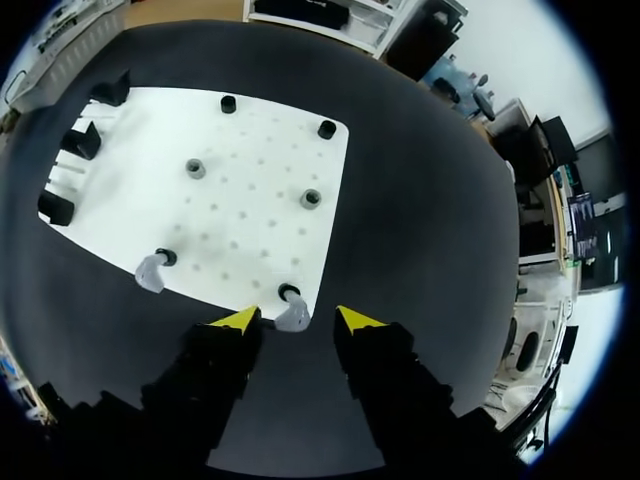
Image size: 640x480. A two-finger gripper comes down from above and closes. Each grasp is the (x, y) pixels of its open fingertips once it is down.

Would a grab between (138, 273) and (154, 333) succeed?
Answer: No

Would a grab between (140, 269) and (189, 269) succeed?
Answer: Yes

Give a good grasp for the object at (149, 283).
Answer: [[158, 238], [170, 302]]

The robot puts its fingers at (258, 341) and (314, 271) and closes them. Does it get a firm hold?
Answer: Yes

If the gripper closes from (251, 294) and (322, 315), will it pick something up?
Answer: Yes

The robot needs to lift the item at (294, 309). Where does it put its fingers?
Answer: [[258, 296], [315, 310]]

